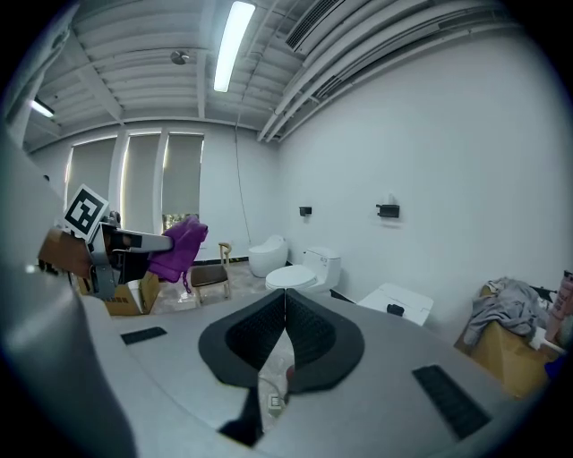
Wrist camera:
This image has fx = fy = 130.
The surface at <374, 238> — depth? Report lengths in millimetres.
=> approximately 1072 mm
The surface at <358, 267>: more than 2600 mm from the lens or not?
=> no
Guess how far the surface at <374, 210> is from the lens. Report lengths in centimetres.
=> approximately 106.1 cm
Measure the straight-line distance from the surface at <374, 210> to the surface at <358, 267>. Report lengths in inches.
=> approximately 22.8 in
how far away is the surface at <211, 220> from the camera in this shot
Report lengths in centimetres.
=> approximately 229.3 cm
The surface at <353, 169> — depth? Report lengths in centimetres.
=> approximately 121.5 cm
